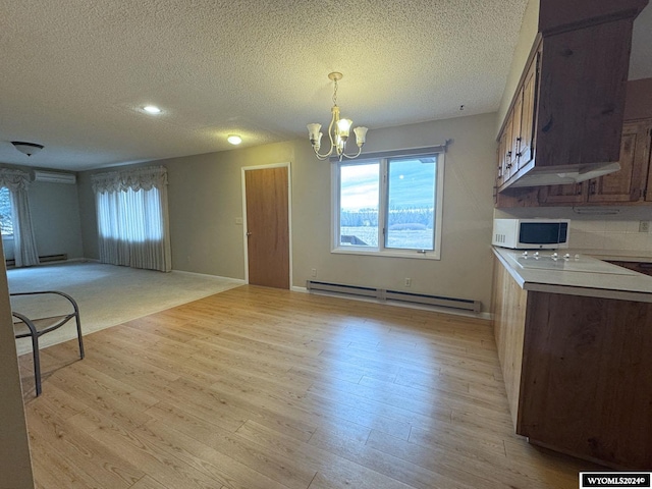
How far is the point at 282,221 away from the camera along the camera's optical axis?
449 cm

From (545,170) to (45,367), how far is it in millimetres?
3969

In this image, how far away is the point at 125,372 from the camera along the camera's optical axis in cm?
218

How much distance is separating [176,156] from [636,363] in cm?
633

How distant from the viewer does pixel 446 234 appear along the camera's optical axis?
11.3 ft

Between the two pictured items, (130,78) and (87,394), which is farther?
(130,78)

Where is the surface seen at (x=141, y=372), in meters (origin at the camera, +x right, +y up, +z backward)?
(-1.44, -0.99, -2.19)

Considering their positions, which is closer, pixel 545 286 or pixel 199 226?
pixel 545 286

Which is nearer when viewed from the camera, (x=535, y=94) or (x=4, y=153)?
(x=535, y=94)

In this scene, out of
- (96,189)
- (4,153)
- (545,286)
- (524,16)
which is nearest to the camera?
(545,286)

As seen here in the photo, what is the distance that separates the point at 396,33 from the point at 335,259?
9.25ft

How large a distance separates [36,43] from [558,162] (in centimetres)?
335

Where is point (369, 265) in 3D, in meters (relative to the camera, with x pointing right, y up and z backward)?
(0.60, -0.29, -3.90)

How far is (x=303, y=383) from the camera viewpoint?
2.04 m

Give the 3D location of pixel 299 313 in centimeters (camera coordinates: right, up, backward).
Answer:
(-33, -85, -347)

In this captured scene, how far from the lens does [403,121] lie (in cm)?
344

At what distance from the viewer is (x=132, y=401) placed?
72.6 inches

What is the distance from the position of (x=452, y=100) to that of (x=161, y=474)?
11.8ft

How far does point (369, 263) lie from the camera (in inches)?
153

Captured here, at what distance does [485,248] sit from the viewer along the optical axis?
3262mm

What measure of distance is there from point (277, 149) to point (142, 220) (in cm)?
364

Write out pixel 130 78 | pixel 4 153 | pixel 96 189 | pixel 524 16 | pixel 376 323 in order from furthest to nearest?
pixel 96 189, pixel 4 153, pixel 376 323, pixel 130 78, pixel 524 16

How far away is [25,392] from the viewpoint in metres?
1.92
